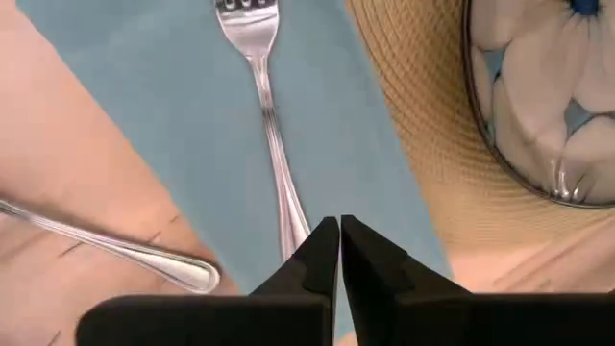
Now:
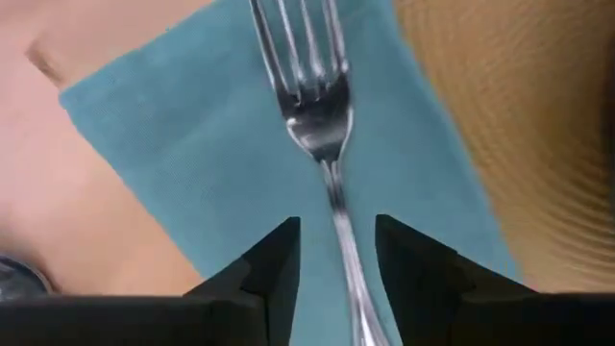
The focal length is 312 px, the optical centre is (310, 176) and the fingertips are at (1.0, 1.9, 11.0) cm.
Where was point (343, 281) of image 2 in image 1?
[271, 176]
